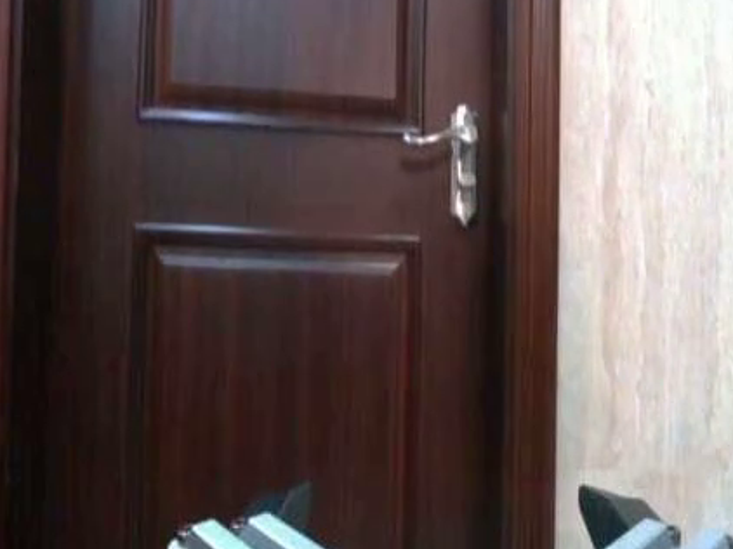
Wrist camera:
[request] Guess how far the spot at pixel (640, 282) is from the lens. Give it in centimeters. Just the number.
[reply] 81.5
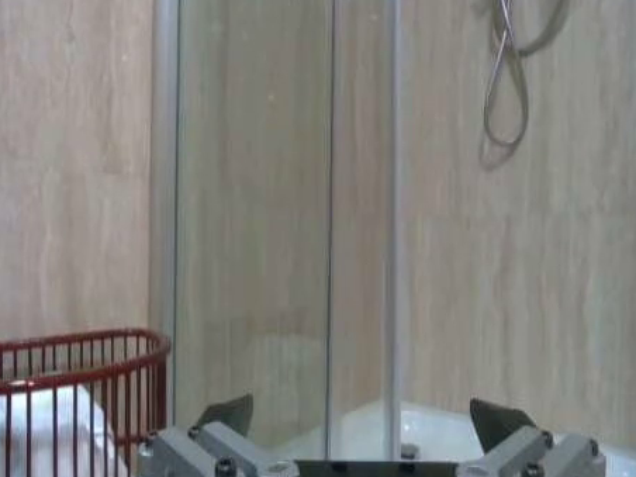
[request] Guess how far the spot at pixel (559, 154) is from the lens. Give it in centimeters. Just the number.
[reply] 124.8
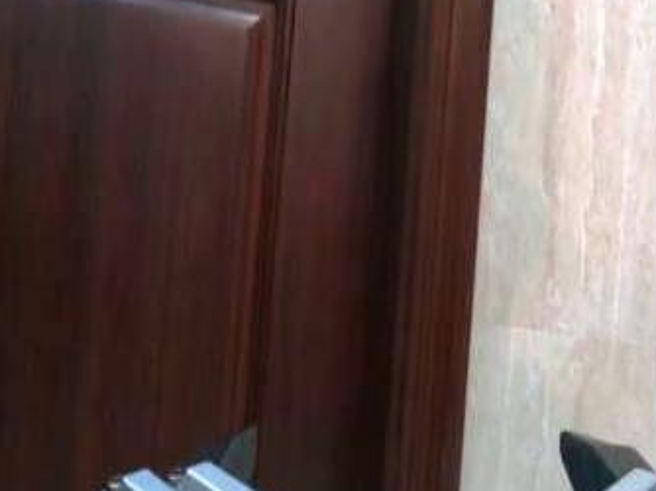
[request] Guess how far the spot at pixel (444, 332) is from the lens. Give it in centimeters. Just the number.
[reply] 62.5
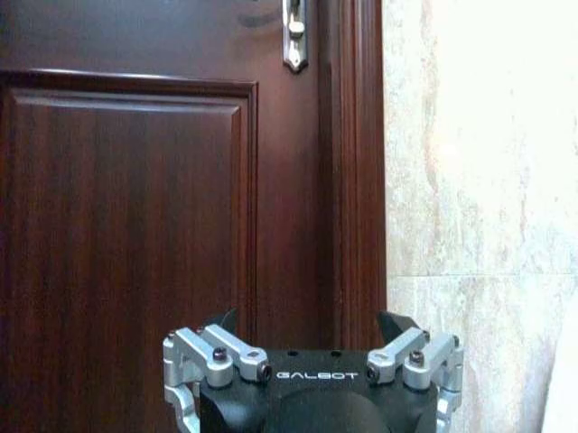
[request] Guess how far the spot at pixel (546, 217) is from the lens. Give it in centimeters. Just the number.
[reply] 48.8
